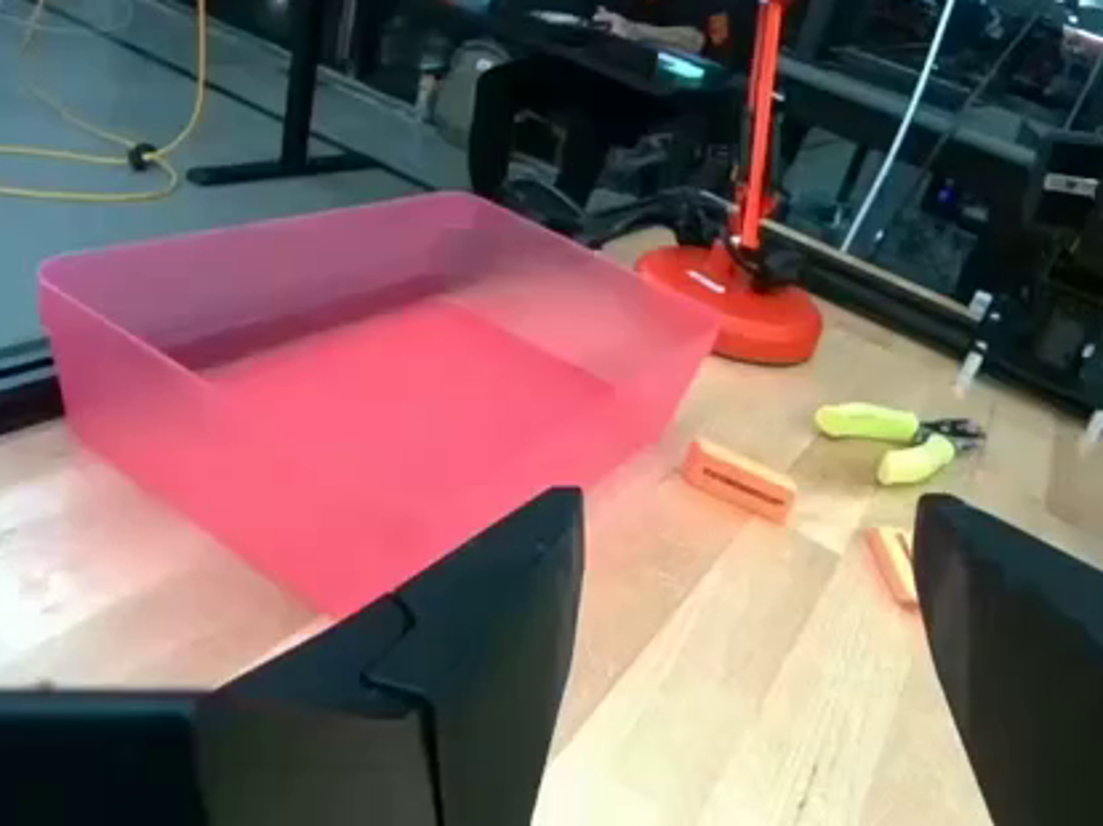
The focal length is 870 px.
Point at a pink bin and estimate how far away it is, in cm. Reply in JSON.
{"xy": [392, 382], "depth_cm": 43.8}
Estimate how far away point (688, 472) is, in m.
0.443
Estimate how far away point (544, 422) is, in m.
0.448
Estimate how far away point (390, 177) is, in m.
3.428
